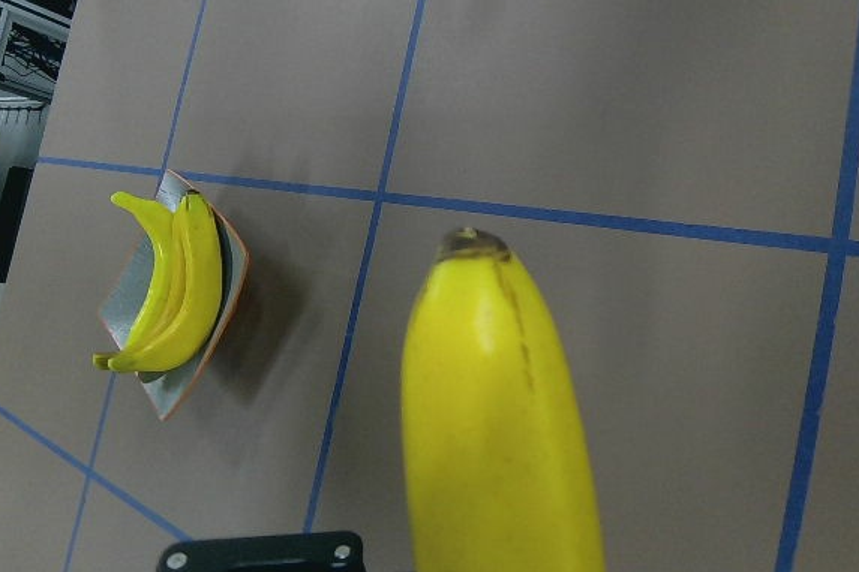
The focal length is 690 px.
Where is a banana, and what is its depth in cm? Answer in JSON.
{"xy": [501, 493], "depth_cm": 13.0}
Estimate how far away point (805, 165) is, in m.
0.452
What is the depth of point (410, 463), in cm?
14.2
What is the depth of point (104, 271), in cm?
96.4
